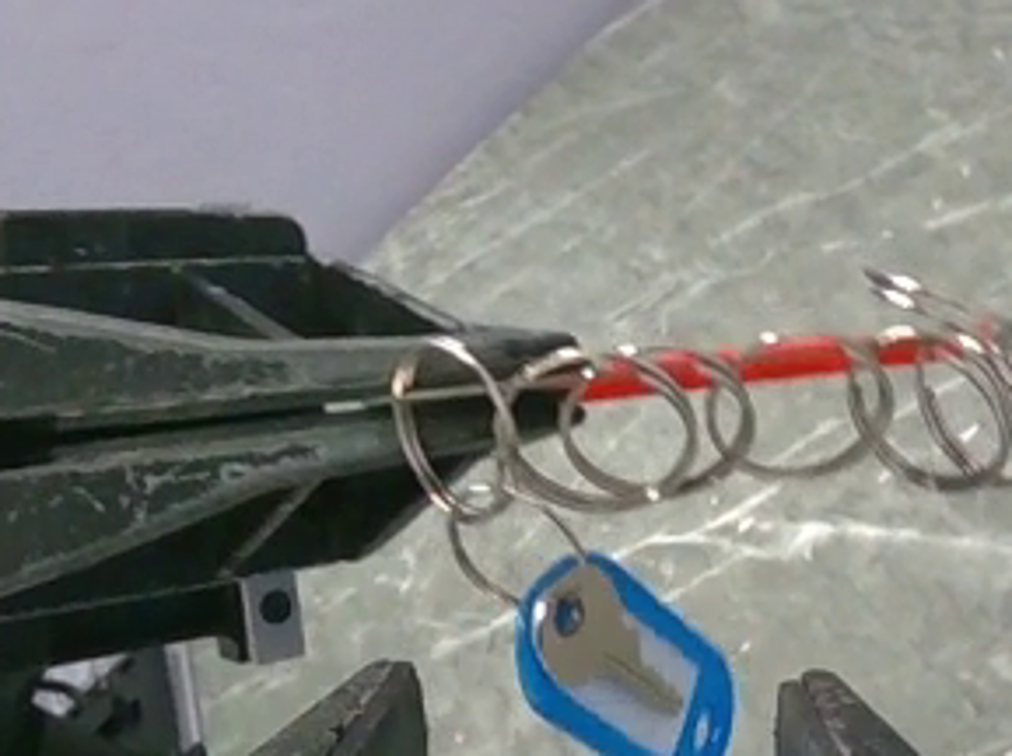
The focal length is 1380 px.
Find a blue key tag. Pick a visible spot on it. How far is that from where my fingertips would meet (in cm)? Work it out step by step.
Where the fingertips would meet: pixel (624, 678), depth ≈ 14.9 cm
Blue key tag: pixel (614, 670), depth ≈ 17.0 cm
Forward = object depth − fingertip depth = 17.0 − 14.9 = 2.1 cm
Right of the fingertips ≈ -0.2 cm
Down from the fingertips ≈ 0.1 cm
Distance = √(forward² + right² + down²) = √(2.1² + (-0.2)² + 0.1²) = 2.1 cm
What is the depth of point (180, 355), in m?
0.18
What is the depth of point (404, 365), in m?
0.17
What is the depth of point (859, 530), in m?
0.44
